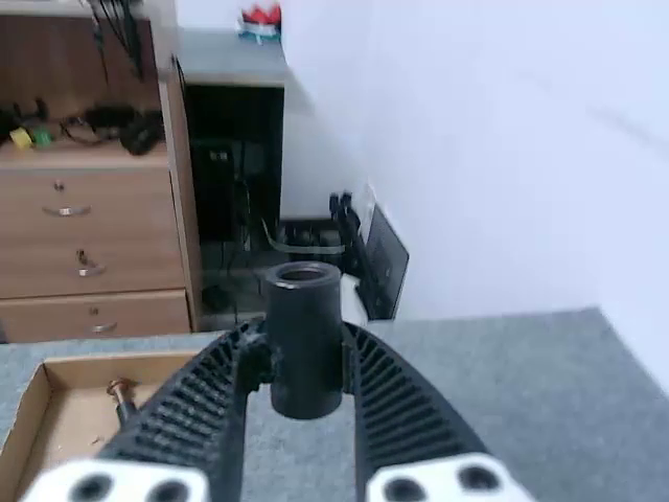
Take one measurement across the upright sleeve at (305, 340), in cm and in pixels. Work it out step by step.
Physical size ≈ 1.8 cm
Edge pixels: (269, 340), (341, 340)
Apparent size = 341 − 269 = 72 px
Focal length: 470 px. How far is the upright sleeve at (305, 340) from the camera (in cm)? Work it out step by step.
Depth = focal length × physical size / apparent size = 470 × 1.8 / 72 = 11.8 cm
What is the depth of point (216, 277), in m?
1.524
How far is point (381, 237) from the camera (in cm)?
129.1
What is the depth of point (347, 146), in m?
1.535
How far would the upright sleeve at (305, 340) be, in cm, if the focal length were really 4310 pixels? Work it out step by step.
Depth = focal length × physical size / apparent size = 4310 × 1.8 / 72 = 107.8 cm
